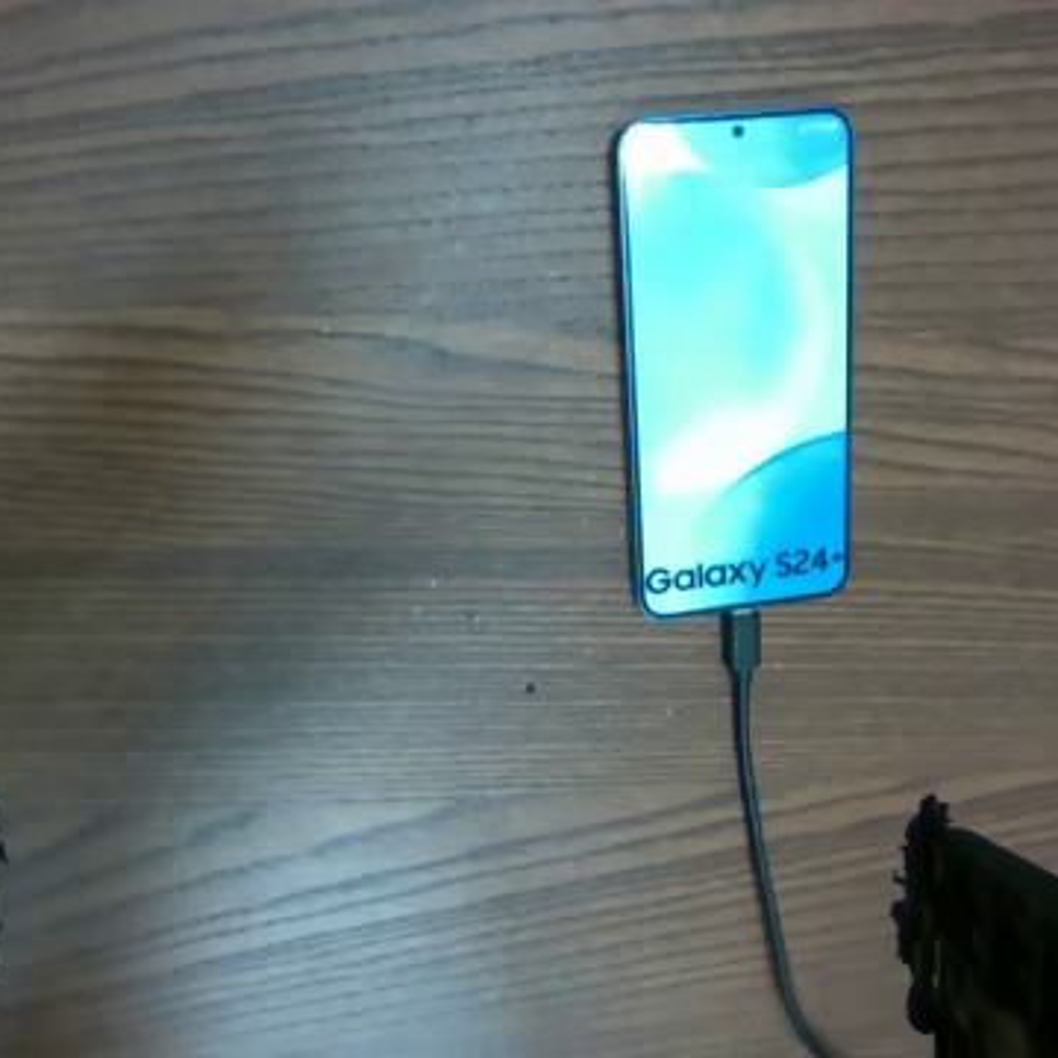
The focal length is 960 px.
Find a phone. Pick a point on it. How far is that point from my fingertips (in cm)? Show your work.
Where the fingertips would meet: pixel (448, 869), depth ≈ 9.5 cm
Phone: pixel (733, 177), depth ≈ 29.0 cm
Forward = object depth - fingertip depth = 29.0 - 9.5 = 19.5 cm
Right of the fingertips ≈ 8.5 cm
Down from the fingertips ≈ -14.1 cm
Total distance = √(forward² + right² + down²) = √(19.5² + 8.5² + (-14.1)²) = 25.5 cm
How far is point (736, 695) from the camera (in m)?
0.341
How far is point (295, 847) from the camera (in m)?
0.330
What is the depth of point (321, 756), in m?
0.323
